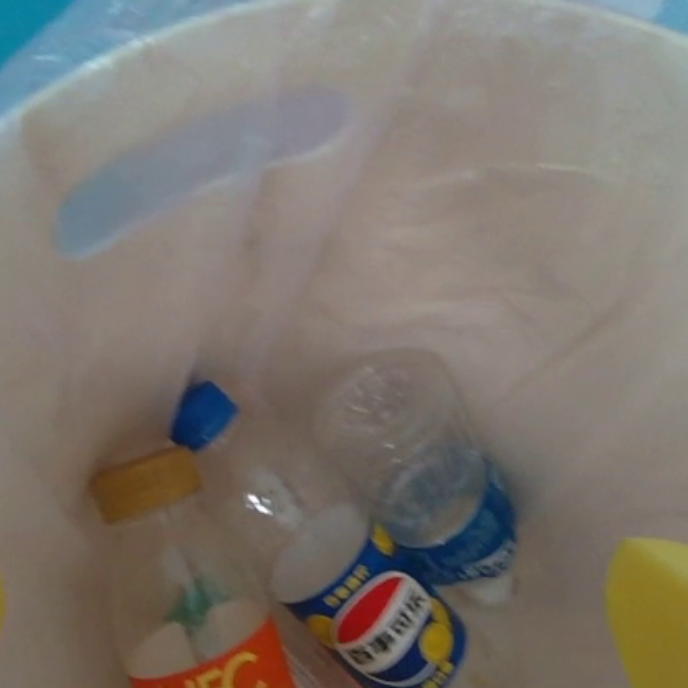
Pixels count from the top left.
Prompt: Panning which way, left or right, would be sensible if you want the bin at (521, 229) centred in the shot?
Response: Right.

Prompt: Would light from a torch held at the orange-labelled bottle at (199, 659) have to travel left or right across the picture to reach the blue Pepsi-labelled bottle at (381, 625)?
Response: Right.

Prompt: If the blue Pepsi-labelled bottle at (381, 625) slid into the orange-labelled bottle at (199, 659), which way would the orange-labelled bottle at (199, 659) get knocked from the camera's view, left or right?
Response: Left.

